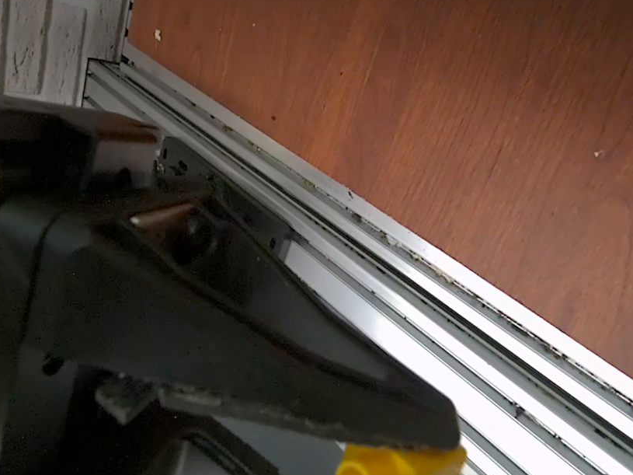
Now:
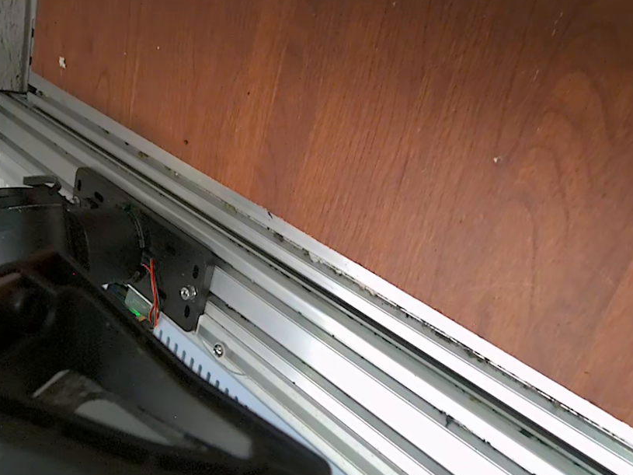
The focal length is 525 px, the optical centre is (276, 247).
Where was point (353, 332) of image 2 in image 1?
[426, 316]
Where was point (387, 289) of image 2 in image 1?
[467, 276]
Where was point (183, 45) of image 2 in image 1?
[280, 24]
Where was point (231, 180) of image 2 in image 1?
[315, 158]
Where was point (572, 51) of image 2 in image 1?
out of view
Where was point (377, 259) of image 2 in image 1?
[459, 245]
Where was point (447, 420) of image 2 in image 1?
[517, 412]
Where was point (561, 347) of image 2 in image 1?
out of view
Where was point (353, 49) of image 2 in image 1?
[454, 35]
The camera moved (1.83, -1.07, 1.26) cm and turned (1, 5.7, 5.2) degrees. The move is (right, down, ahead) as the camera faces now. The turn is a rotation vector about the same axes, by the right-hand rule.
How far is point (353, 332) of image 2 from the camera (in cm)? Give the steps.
In image 1: (426, 316)
Lens distortion: small
Corrected for the turn = (426, 316) rotated by (-1, -5.7, -5.2) degrees = (377, 312)
Parallax in x = 377 − 353 = 24 px
Pixels from centre = 377 − 276 = 101 px
Depth = (focal length × move right − pixels from centre × move ahead) ÷ parallax = (525 × 1.83 − 101 × 1.26) ÷ 24 = (960.75 − 127.26) ÷ 24 = 833.49 ÷ 24 = 34.7 cm
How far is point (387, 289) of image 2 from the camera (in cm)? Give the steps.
In image 1: (467, 276)
Lens distortion: small
Corrected for the turn = (467, 276) rotated by (-1, -5.7, -5.2) degrees = (412, 270)
Parallax in x = 412 − 387 = 25 px
Pixels from centre = 412 − 276 = 136 px
Depth = (focal length × move right − pixels from centre × move ahead) ÷ parallax = (525 × 1.83 − 136 × 1.26) ÷ 25 = (960.75 − 171.36) ÷ 25 = 789.39 ÷ 25 = 31.6 cm
